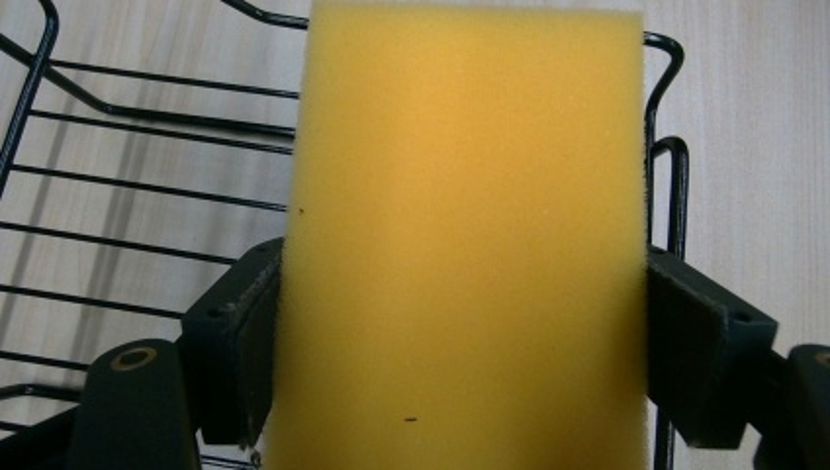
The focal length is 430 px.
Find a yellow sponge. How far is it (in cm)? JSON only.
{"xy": [462, 343], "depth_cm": 7.6}
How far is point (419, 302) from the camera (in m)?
0.08
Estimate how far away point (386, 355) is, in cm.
7.6
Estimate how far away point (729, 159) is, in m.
0.16
